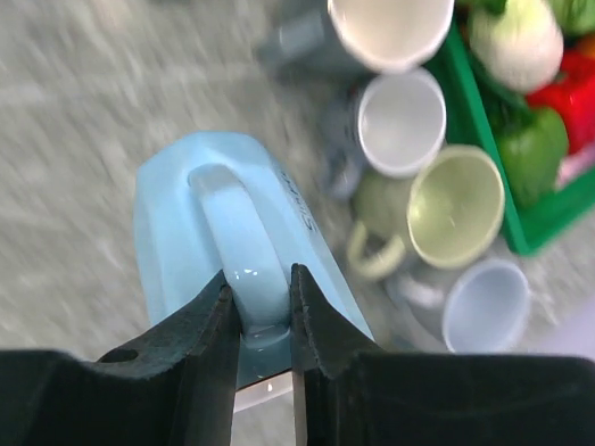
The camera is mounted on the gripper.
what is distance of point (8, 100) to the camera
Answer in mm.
~280 mm

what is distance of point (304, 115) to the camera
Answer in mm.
~361 mm

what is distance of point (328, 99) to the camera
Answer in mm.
~367 mm

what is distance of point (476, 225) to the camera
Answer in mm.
~355 mm

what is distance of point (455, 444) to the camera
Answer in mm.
~30 mm

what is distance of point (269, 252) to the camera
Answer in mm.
~124 mm

